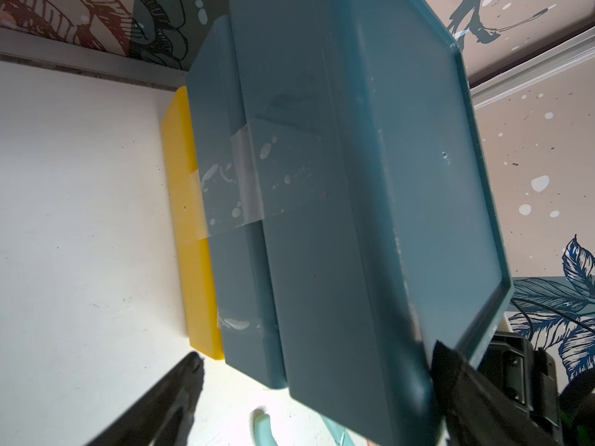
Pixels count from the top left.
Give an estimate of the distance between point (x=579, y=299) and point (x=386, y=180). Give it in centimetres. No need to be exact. About 73cm.
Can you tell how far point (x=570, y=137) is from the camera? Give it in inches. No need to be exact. About 18in.
